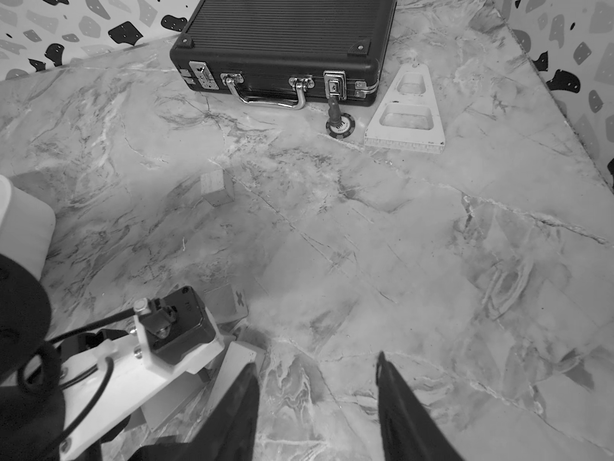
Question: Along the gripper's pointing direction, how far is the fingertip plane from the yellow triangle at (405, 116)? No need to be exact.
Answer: Close to 31 cm.

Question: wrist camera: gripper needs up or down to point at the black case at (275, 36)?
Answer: Should be up.

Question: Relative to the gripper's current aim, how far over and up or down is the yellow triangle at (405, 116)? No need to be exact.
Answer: Adjust 11 cm right and 6 cm up.

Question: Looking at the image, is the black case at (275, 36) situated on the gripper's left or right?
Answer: Looks like left.

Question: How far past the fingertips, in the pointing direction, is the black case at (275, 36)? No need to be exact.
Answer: Approx. 35 cm.

